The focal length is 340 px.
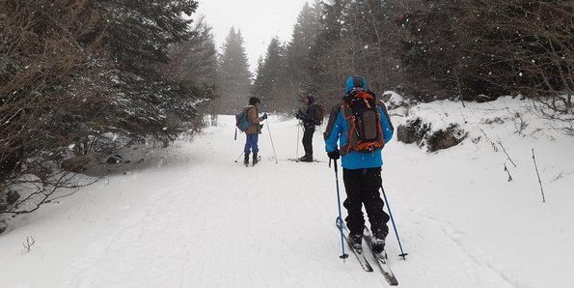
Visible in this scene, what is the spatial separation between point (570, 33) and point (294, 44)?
1765 inches

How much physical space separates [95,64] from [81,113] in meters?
1.08

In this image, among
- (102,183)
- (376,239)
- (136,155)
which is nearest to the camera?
(376,239)

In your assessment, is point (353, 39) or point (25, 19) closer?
point (25, 19)

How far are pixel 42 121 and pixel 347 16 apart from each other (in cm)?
2102

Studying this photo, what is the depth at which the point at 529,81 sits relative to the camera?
7800mm

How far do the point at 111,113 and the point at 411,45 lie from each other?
415 inches

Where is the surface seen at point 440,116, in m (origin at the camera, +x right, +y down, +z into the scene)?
(4.40, -0.79, 9.77)

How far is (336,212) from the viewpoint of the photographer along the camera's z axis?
19.7 ft

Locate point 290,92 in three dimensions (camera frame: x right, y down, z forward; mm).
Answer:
(420, -5552, 36656)

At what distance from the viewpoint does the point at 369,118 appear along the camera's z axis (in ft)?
13.2

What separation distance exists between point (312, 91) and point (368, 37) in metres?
9.98

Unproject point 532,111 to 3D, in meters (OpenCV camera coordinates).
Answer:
(5.27, -0.70, 7.32)

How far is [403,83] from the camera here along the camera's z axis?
653 inches

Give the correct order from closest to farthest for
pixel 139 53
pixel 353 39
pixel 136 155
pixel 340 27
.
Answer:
pixel 139 53 < pixel 136 155 < pixel 353 39 < pixel 340 27

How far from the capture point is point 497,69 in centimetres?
914

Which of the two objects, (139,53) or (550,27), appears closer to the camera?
(550,27)

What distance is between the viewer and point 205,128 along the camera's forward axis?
26416 millimetres

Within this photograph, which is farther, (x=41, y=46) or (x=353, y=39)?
(x=353, y=39)

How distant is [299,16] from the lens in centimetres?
5275

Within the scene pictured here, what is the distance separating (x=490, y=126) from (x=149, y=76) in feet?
31.0

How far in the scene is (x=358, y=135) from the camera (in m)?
4.06

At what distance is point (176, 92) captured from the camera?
1086cm
